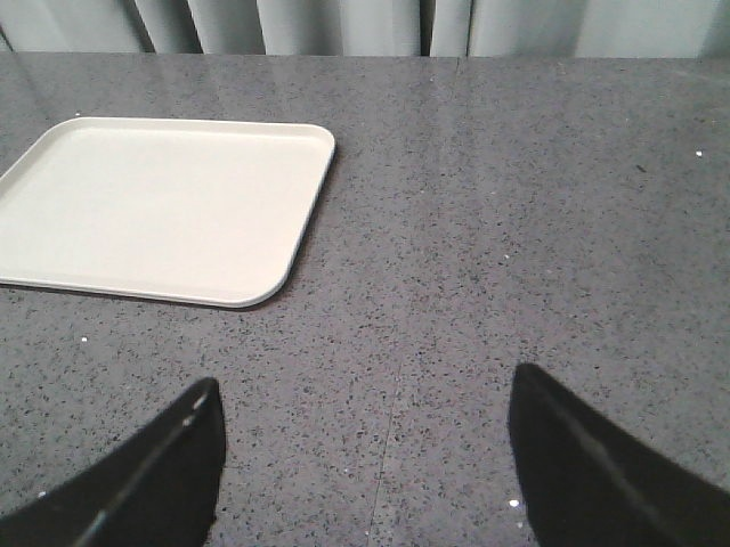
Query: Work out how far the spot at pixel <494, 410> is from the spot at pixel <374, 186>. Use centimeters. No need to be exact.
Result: Approximately 23 centimeters
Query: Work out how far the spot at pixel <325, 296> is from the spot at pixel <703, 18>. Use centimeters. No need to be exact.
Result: Approximately 47 centimeters
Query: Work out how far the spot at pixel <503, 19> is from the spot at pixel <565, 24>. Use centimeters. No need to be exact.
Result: Approximately 7 centimeters
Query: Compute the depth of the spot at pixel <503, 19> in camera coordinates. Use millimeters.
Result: Approximately 596 millimeters
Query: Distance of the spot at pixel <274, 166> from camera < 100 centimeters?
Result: Yes
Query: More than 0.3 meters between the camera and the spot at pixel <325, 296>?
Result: Yes
